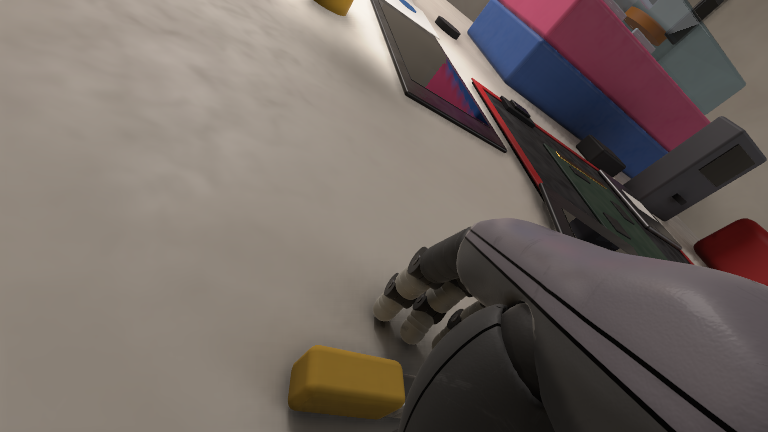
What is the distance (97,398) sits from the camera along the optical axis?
108 millimetres

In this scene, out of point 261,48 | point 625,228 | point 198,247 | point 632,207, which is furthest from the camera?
point 632,207

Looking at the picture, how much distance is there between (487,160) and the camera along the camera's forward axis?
50.4 cm

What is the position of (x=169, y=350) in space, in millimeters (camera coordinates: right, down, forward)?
(-81, 51, 128)

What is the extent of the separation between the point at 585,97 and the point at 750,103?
2270 millimetres

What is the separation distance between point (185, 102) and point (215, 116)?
0.061ft

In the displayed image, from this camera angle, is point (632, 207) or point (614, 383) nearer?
point (614, 383)

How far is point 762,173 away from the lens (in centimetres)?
225.1

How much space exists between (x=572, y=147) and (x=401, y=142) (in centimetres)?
98.0

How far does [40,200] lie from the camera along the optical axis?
13.5 centimetres

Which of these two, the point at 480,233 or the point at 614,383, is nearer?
the point at 614,383

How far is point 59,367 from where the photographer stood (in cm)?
10.8

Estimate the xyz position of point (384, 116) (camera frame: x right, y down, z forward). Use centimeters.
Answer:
(0.1, -11.4, 38.9)

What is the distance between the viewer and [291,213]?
8.21 inches

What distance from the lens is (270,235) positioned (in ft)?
0.619

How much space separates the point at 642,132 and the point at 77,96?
1.726 metres

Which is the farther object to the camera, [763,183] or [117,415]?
[763,183]

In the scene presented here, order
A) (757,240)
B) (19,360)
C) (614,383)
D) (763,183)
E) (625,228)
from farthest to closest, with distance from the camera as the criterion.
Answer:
1. (763,183)
2. (757,240)
3. (625,228)
4. (19,360)
5. (614,383)

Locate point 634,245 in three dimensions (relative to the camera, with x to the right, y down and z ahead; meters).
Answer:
(0.471, 0.055, 0.636)

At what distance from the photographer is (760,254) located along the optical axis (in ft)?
3.306

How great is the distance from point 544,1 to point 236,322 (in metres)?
1.395

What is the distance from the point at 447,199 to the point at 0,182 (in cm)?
30.1

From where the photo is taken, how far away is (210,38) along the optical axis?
0.933 ft
